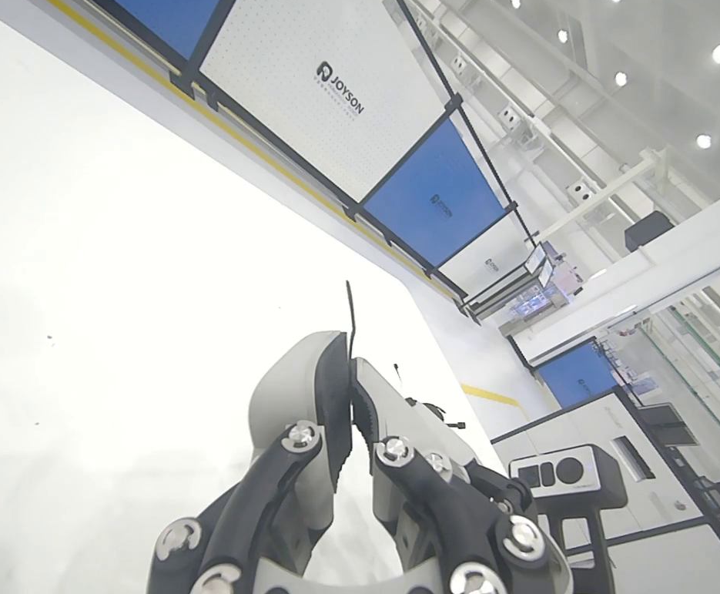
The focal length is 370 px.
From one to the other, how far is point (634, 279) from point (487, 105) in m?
3.374

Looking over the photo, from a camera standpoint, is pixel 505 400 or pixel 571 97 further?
pixel 571 97

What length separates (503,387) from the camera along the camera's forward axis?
3269 millimetres

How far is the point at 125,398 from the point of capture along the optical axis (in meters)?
0.187

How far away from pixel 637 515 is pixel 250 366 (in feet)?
3.299

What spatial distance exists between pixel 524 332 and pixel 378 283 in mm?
4182

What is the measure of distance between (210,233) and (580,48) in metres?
6.505

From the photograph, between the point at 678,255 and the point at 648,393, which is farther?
the point at 648,393

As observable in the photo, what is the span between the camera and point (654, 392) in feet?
14.017

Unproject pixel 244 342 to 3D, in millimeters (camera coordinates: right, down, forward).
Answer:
(-99, 40, 290)

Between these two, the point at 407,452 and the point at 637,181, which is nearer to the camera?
the point at 407,452

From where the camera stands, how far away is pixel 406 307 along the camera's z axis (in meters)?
0.689

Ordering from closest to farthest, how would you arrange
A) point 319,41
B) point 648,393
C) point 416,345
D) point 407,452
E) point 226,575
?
point 226,575 < point 407,452 < point 416,345 < point 319,41 < point 648,393

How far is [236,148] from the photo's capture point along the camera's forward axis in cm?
221.6

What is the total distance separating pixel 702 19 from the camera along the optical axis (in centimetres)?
365.8

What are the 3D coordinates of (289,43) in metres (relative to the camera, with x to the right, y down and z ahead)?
(-0.391, -1.362, 2.154)

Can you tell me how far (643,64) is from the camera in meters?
4.467

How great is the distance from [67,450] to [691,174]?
621.9 cm

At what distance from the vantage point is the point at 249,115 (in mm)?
2358

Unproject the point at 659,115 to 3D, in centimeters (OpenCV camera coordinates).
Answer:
(356.6, -212.6, 461.5)

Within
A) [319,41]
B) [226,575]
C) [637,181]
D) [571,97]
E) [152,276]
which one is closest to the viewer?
[226,575]

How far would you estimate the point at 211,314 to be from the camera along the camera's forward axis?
281mm

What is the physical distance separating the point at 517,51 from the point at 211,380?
6956 millimetres
